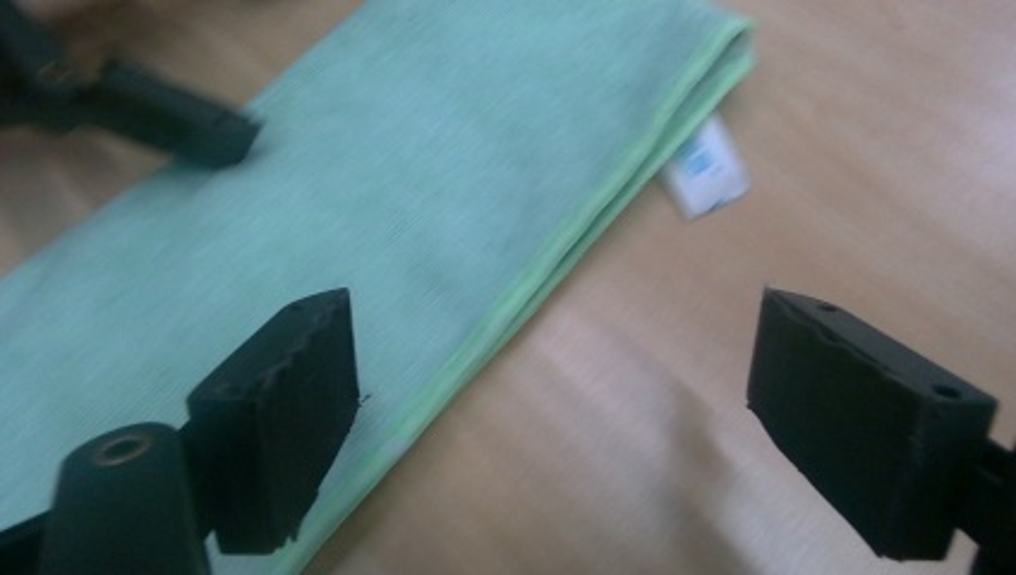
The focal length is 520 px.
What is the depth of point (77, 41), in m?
0.20
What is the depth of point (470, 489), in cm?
12.1
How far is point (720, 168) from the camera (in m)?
0.15
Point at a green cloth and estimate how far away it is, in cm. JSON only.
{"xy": [478, 120], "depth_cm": 15.8}
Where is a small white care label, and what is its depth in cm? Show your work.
Pixel: (703, 176)
Endpoints: (667, 186), (734, 152)
Apparent size = √((734 - 667)² + (186 - 152)²) = 75 px
True size ≈ 2.3 cm
Depth = focal length × true size / apparent size = 520 × 2.3 / 75 = 15.9 cm
